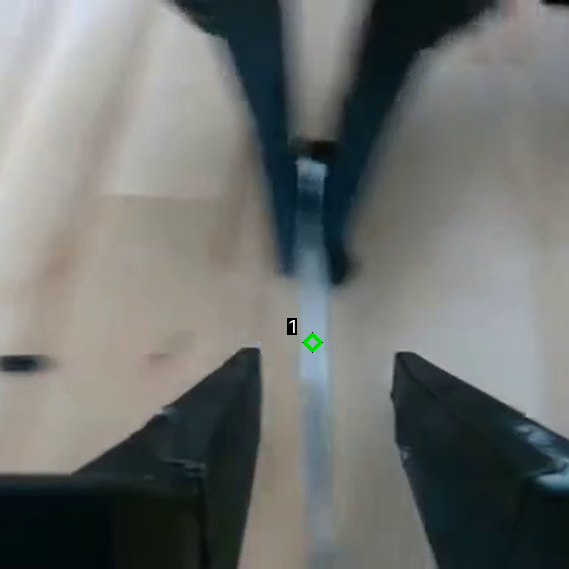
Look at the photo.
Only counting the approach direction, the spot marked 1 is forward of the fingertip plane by 28 millimeters.
